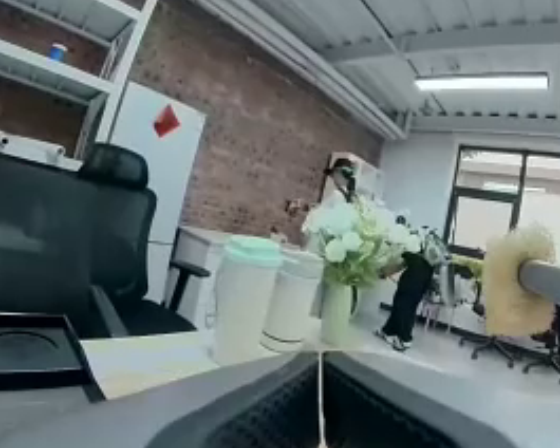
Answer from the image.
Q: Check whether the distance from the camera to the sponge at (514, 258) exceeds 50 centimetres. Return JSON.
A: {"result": false}
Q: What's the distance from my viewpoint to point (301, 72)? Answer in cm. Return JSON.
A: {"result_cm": 306.5}
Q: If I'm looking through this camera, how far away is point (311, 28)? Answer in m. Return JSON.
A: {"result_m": 2.792}
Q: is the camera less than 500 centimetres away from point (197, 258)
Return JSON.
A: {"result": true}
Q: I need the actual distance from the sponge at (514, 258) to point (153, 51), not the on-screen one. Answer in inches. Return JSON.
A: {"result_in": 102.0}
